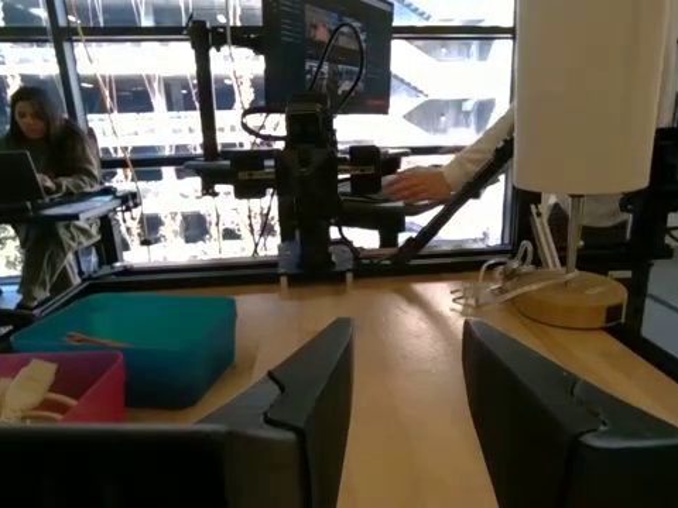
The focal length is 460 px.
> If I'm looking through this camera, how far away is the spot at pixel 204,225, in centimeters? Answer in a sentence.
Along the camera's viewing axis, the spot at pixel 204,225 is 341 cm out.
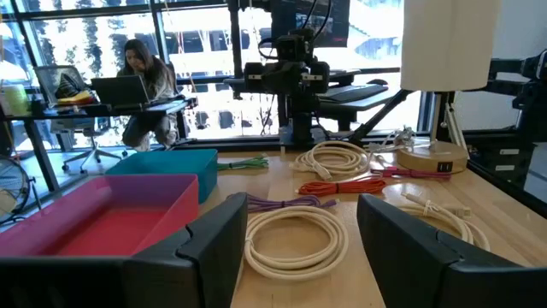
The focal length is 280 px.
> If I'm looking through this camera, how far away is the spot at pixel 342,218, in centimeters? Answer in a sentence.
Along the camera's viewing axis, the spot at pixel 342,218 is 43 cm out.
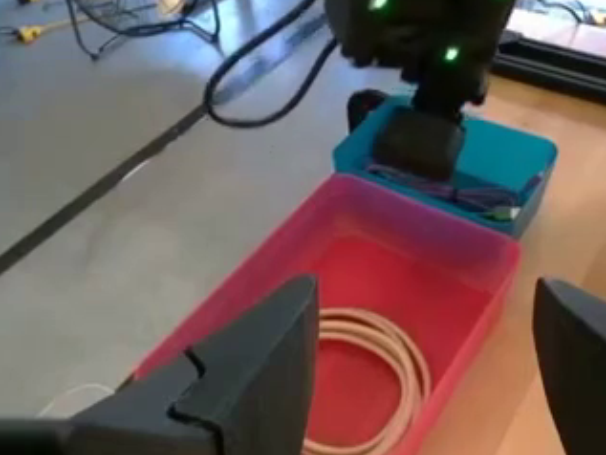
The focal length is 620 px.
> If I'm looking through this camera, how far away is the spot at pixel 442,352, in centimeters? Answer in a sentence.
Along the camera's viewing axis, the spot at pixel 442,352 is 49 cm out.
